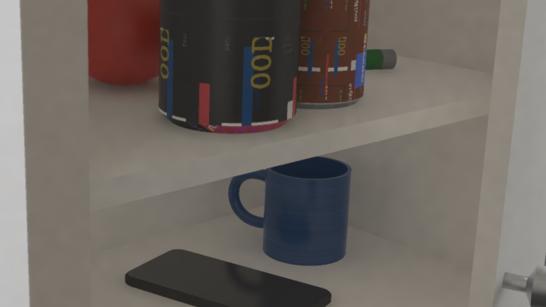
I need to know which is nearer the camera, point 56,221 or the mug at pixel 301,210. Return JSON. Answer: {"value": "point 56,221"}
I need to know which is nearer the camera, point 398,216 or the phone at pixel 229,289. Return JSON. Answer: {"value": "phone at pixel 229,289"}
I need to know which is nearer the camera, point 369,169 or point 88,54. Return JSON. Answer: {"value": "point 88,54"}
